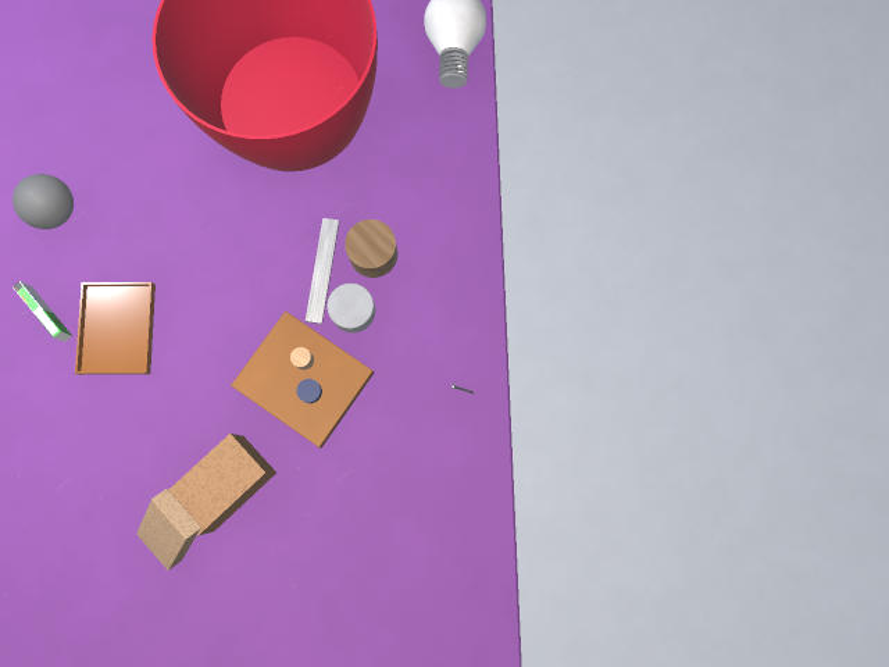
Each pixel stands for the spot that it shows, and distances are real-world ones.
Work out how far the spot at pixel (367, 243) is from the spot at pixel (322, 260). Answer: About 2.0 inches
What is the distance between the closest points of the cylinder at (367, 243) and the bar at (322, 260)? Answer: About 0.5 inches
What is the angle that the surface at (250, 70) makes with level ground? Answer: About 0°
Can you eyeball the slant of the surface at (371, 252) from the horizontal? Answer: About 0°
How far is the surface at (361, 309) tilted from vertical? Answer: About 90°
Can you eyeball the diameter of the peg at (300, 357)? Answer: About 0.7 inches
